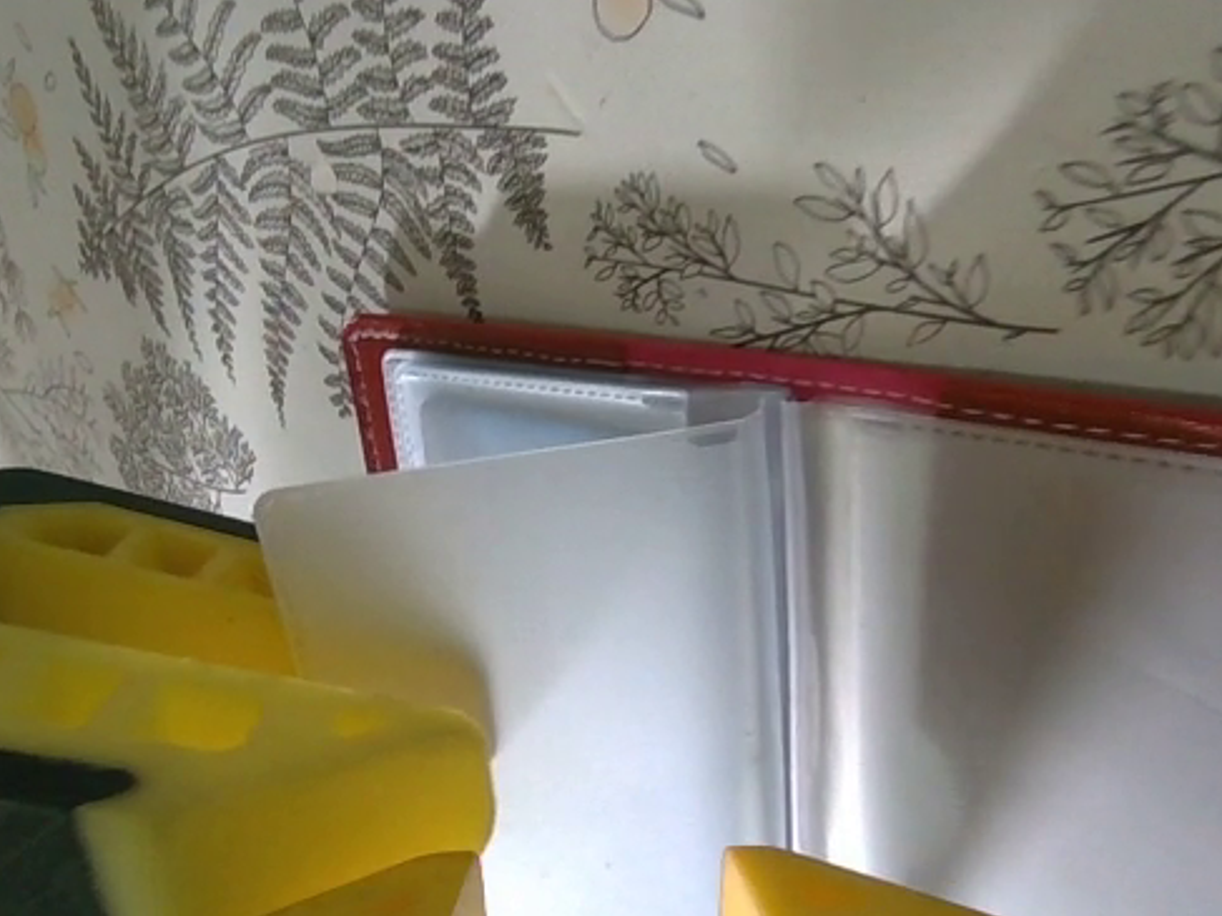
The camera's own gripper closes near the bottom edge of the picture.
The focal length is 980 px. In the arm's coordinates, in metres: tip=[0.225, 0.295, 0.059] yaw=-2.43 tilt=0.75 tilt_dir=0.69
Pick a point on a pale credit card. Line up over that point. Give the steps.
Pale credit card: at (538, 678)
Where the gripper would land: (822, 711)
Offset right in the picture ~ -0.023 m
Offset up in the picture ~ 0.007 m
Picture right, in the arm's axes = (cos(yaw), sin(yaw)) = (cos(-2.43), sin(-2.43)) = (-0.757, -0.653)
Picture up, in the arm's axes = (-sin(yaw), cos(yaw)) = (0.653, -0.757)
Move = offset right * picture right + offset up * picture up = -0.023 * (-0.757, -0.653) + 0.007 * (0.653, -0.757) = (0.022, 0.010) m
Target = tip + move = (0.225, 0.295) + (0.022, 0.010) = (0.247, 0.305) m
Length of the move = sqrt(0.022**2 + 0.010**2) = 0.024 m
Lined up before moving (within 0.02 m)? 0.024 >= 0.02, so no
